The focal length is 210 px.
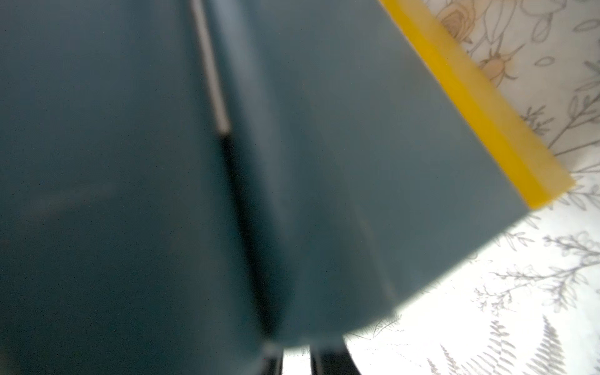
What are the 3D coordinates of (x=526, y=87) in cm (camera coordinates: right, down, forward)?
(11.8, -4.8, 10.8)

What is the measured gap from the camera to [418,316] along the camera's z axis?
166 millimetres

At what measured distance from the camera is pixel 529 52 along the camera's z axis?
0.347 feet

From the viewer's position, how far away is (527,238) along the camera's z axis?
0.367 ft

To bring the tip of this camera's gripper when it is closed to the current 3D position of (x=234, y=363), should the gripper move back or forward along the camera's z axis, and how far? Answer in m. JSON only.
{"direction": "back", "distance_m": 0.036}

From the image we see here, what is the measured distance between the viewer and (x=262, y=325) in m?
0.070

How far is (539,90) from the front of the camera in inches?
4.10

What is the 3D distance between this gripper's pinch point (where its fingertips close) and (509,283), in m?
0.123

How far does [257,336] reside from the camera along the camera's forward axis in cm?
6.9

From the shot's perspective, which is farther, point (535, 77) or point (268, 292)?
point (535, 77)

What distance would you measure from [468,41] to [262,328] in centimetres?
17.8

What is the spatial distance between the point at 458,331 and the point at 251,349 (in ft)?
0.506

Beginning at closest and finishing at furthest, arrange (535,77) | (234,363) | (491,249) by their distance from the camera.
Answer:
(234,363)
(535,77)
(491,249)

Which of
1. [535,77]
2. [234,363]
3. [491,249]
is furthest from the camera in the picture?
[491,249]

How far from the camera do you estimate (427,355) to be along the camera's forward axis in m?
0.163

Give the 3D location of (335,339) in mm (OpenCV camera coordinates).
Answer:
(12, 44, 65)

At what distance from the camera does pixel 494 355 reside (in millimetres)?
128

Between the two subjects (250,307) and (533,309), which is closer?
(250,307)

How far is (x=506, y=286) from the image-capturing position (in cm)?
12.1

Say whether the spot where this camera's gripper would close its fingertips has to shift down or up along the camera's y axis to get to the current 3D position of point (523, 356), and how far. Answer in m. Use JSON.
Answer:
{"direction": "down", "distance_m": 0.038}

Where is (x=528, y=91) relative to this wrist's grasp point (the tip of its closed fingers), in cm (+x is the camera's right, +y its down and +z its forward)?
(11.8, -9.7, 1.2)

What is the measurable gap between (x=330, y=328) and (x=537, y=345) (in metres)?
0.134

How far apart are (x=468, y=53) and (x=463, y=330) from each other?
0.166 metres

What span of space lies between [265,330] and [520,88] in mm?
162

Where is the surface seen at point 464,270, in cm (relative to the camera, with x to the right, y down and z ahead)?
(11.0, 5.0, 13.7)

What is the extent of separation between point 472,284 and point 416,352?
0.078 meters

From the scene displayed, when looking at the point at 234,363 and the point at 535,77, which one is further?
the point at 535,77
